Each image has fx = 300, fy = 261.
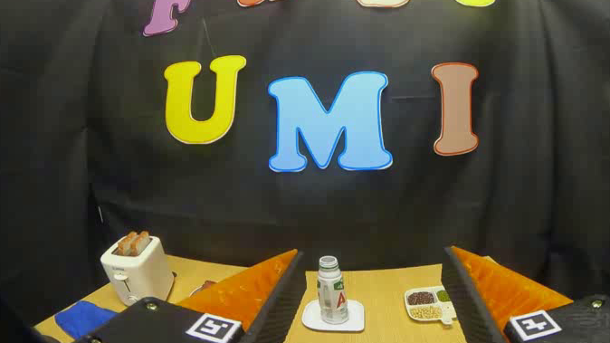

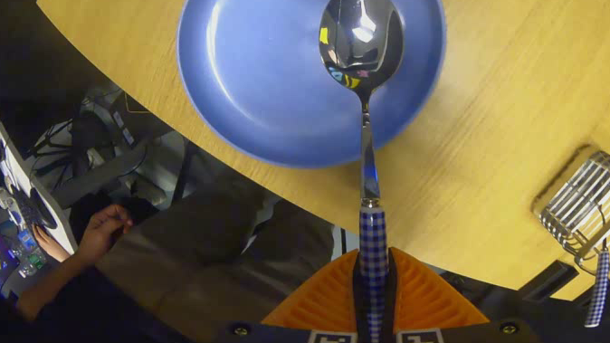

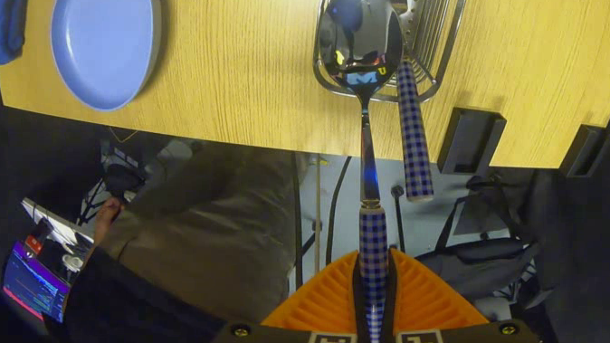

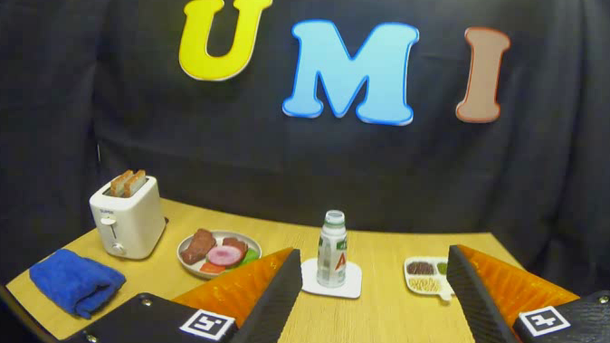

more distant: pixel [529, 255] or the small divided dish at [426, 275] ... Pixel [529, 255].
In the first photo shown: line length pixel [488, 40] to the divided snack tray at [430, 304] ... 884 millimeters.
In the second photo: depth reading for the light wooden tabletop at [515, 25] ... 160 millimeters.
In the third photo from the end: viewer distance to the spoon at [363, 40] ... 140 millimeters.
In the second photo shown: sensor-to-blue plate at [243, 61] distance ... 217 millimeters.
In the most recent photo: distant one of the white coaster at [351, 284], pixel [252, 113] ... Pixel [252, 113].
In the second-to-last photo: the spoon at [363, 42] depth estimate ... 135 millimeters.
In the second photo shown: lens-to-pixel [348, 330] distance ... 83 millimeters.
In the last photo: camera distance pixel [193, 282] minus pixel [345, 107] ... -185 millimeters.
